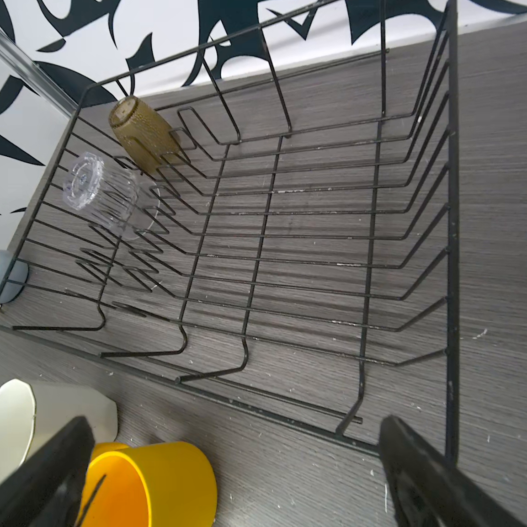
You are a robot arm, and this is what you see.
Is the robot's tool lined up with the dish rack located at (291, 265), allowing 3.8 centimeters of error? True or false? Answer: false
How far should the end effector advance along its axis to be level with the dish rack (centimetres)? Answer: 22.7
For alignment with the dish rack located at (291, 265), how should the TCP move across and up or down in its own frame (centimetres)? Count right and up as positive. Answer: [6.2, -7.0]
